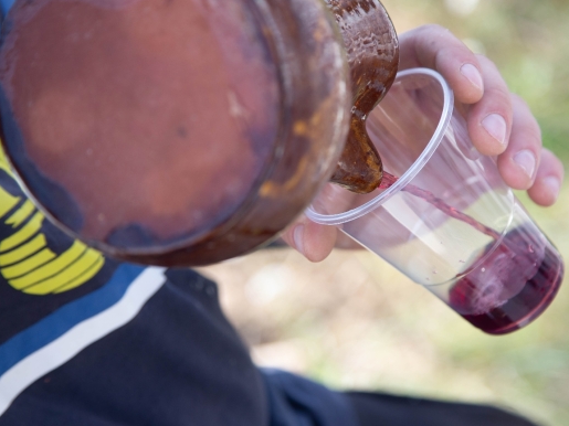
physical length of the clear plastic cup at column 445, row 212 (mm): 110
